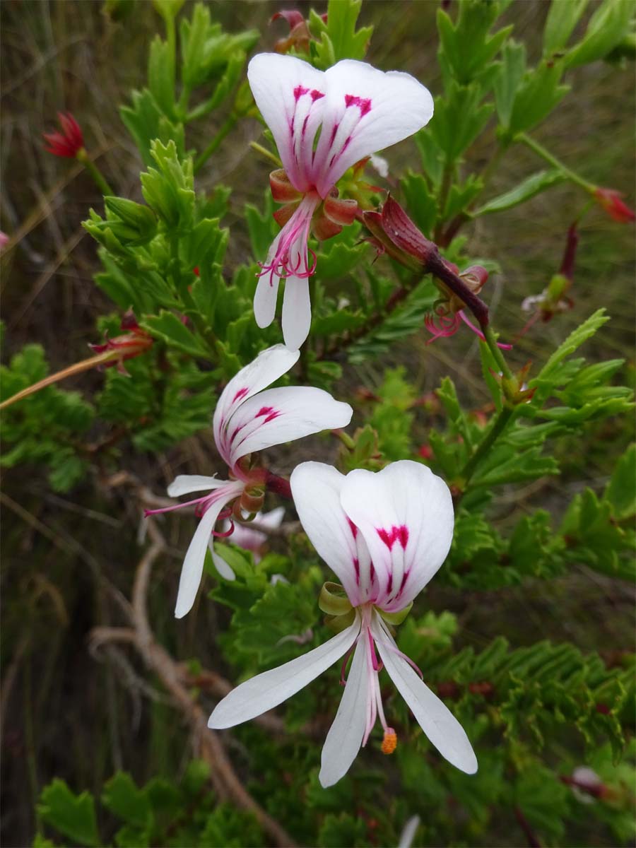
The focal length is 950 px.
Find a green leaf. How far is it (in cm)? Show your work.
Pixel: (521, 191)
Opposite edges: (473, 216), (561, 172)
Size in pixels = √((561 - 473)² + (216 - 172)²) = 98 px
Actual size ≈ 1.6 cm
Distance = focal length × actual size / size in pixels = 950 × 1.6 / 98 = 15.5 cm
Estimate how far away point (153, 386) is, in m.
0.173
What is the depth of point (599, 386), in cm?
13.8
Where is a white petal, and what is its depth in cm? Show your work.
Pixel: (279, 682)
Opposite edges: (208, 725), (359, 632)
Size in pixels = √((359 - 208)² + (725 - 632)²) = 177 px
Actual size ≈ 2.1 cm
Distance = focal length × actual size / size in pixels = 950 × 2.1 / 177 = 11.3 cm
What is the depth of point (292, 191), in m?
0.122
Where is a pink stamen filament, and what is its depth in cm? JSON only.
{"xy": [175, 506], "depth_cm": 13.3}
